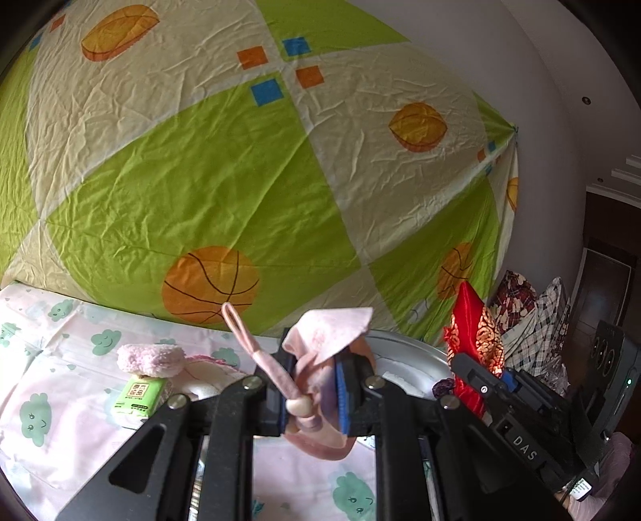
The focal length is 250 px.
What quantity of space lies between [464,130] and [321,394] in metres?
0.611

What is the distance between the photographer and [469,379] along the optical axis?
144 mm

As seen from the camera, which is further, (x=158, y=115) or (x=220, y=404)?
(x=158, y=115)

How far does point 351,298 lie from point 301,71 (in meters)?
0.409

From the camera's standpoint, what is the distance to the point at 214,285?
34.0 cm

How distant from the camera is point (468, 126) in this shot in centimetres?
41.5

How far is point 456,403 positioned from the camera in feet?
0.208

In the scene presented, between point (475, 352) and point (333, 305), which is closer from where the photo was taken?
point (475, 352)

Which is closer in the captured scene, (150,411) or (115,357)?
(150,411)

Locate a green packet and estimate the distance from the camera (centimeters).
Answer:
[138,397], 16.6 centimeters

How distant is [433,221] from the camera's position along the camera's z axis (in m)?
0.461

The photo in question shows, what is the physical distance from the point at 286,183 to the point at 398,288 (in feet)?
1.089

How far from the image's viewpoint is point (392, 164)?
0.375 m

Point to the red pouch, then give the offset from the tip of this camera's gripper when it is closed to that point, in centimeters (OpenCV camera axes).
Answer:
[476, 337], offset (12.3, 1.3, 1.9)

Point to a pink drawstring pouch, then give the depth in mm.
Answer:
[321, 345], 104 mm

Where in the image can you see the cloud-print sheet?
(60, 385)

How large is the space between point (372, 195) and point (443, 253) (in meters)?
0.273

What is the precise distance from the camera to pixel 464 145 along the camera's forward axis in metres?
0.429

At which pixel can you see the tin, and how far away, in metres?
(405, 349), 0.463 metres

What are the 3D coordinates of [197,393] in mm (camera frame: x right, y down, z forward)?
(-123, 127, 217)

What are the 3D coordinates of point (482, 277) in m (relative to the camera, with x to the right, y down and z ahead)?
(0.488, 0.011, 0.584)

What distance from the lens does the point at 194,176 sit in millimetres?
271
